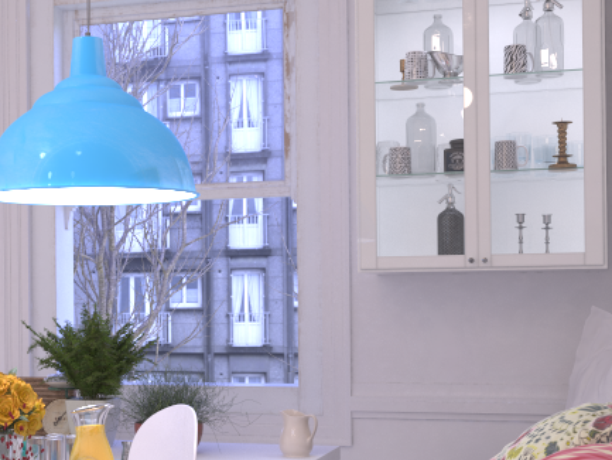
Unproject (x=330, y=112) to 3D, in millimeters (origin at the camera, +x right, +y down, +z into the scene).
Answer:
(88, -445, 4842)

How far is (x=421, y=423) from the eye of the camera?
4702 millimetres

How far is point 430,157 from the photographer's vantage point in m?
4.35

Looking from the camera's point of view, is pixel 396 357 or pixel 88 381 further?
pixel 396 357

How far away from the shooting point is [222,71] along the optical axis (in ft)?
16.7

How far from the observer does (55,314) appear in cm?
510

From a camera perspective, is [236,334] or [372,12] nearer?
[372,12]

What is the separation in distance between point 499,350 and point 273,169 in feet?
3.75

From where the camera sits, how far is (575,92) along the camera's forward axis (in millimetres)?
4254

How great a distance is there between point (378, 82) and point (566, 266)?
2.92ft

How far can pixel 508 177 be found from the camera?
14.1 feet

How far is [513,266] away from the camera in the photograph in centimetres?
428

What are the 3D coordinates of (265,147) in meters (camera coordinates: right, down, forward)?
(-0.17, -0.33, 5.05)

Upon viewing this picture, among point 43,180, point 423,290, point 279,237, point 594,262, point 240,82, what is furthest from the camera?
point 279,237

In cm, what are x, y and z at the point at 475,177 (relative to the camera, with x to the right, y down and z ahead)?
(57, -17, 431)

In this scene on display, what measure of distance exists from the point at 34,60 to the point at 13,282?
927 mm

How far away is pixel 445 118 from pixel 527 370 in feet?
3.24

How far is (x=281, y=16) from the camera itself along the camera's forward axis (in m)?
5.06

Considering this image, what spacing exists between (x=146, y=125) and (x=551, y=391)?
2.17m

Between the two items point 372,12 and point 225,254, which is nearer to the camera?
point 372,12

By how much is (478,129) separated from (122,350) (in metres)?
1.47

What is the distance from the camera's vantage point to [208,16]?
513 centimetres

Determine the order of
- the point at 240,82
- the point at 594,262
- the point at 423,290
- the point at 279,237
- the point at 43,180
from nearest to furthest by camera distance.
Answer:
the point at 43,180, the point at 594,262, the point at 423,290, the point at 240,82, the point at 279,237
